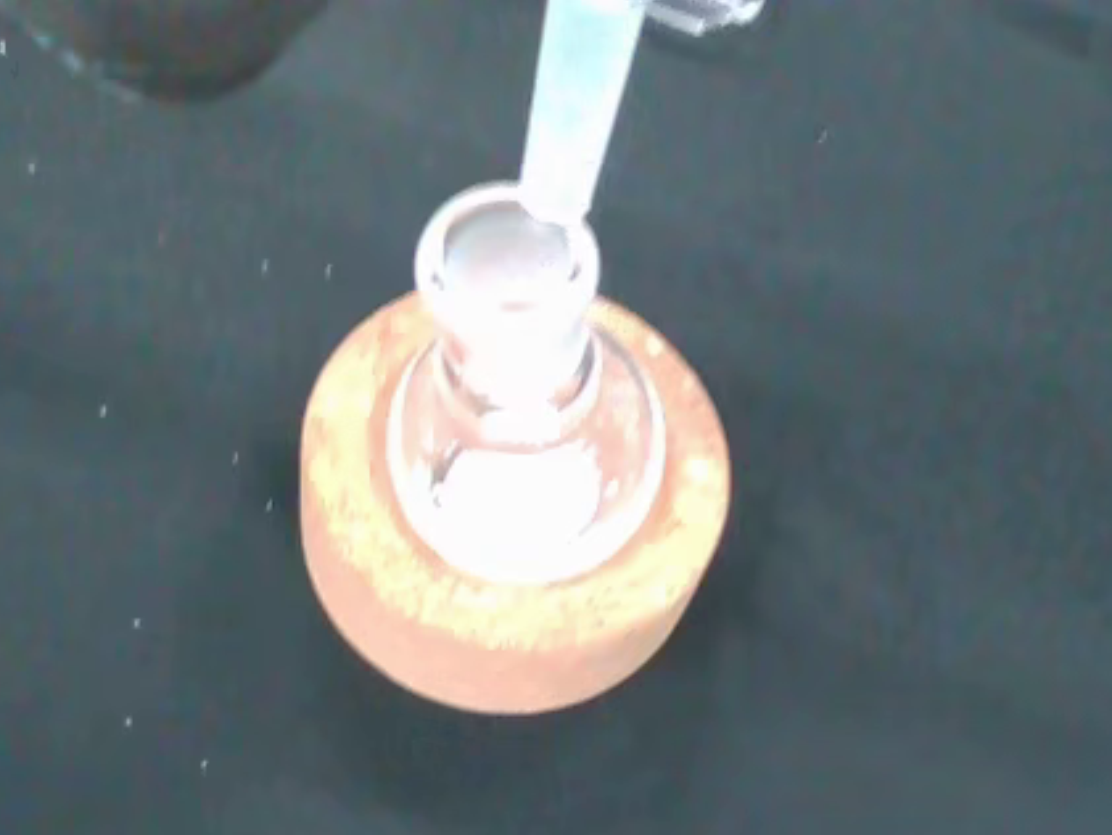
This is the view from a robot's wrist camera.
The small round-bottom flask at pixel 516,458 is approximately 7.8 centimeters in width.
